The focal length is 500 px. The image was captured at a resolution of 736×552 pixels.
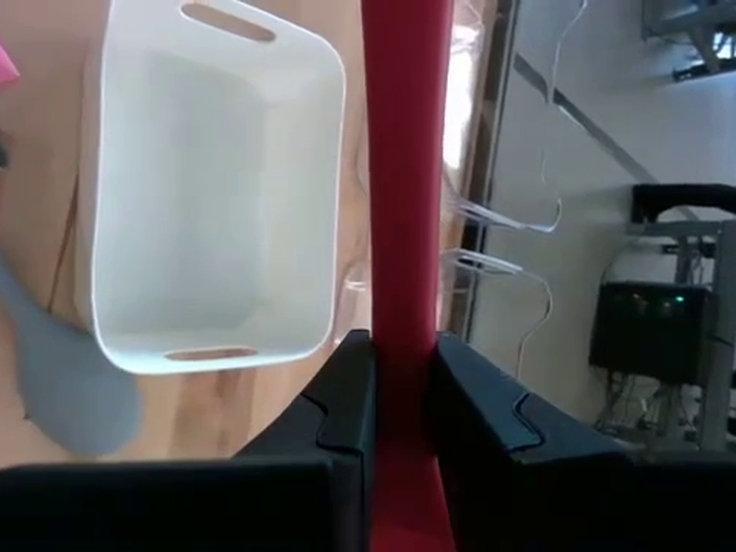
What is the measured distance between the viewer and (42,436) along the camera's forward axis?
11.11 inches

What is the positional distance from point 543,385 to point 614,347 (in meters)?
0.534

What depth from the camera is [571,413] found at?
2531 millimetres

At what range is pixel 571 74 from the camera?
235.5cm

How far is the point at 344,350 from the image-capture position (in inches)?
3.70

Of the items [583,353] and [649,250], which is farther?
[649,250]

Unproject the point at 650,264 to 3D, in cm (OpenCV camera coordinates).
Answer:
(175.4, -7.1, 309.9)

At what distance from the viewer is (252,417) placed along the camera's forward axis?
37.4 cm

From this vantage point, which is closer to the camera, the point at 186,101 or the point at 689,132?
the point at 186,101

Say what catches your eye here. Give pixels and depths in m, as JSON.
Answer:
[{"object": "grey spoon", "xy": [20, 328], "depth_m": 0.272}]

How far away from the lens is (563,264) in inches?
94.50

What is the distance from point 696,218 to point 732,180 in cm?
148.0

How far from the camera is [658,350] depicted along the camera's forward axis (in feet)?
7.985

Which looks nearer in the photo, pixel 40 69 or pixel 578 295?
pixel 40 69

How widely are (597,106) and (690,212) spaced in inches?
42.54

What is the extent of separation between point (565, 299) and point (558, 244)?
0.275m

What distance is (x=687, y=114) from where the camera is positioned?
11.166 ft

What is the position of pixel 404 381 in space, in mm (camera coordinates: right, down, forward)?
(7, 20, 96)
